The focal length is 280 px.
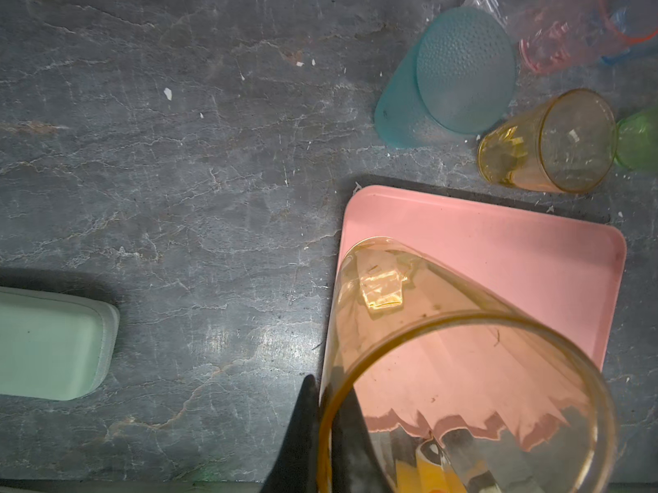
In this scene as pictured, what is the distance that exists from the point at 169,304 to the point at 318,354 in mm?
166

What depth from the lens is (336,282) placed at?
0.299 m

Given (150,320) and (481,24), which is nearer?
(481,24)

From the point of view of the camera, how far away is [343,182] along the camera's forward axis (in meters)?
0.296

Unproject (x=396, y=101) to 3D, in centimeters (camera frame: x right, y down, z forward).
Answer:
(5.4, -10.9, 21.6)

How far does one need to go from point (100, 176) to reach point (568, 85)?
1.734 ft

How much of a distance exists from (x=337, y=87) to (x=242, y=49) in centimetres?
9.9

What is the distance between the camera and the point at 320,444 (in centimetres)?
6.8

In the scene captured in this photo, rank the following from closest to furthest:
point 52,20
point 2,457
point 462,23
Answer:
point 462,23, point 52,20, point 2,457

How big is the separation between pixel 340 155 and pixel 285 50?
0.110 m

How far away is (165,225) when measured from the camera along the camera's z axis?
0.891 feet

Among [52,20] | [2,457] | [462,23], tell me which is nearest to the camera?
[462,23]

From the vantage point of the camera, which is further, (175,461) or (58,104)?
(175,461)

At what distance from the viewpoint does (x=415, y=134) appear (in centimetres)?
22.2

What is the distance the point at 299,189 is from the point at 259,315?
134mm

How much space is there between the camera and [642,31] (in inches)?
9.46

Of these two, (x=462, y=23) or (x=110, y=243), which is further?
(x=110, y=243)

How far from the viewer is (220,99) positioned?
0.868 ft

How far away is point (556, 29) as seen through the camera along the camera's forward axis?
0.867ft

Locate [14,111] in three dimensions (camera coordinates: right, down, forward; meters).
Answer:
(-0.279, -0.112, 0.238)

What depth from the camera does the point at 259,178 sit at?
281 millimetres

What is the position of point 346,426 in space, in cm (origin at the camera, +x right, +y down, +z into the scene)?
(0.4, 3.9, 6.6)

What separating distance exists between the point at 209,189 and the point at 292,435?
0.252m
